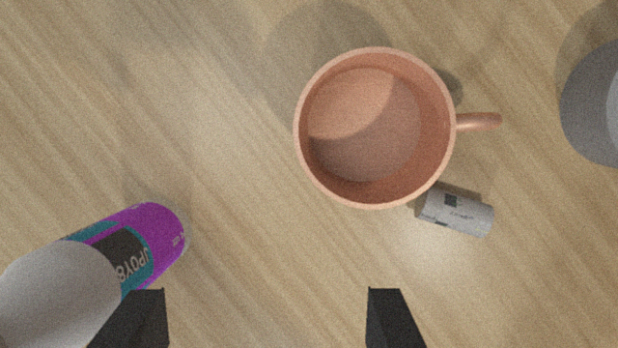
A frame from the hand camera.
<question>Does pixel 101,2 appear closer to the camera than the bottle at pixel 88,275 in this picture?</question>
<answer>no</answer>
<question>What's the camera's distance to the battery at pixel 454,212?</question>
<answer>26.5cm</answer>
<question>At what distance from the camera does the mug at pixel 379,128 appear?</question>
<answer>28.0cm</answer>
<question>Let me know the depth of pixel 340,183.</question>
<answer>26.2cm</answer>
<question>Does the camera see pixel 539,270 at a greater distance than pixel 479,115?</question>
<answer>yes</answer>
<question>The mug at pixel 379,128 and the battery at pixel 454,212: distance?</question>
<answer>8.1cm</answer>
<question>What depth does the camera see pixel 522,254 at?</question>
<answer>29.2cm</answer>
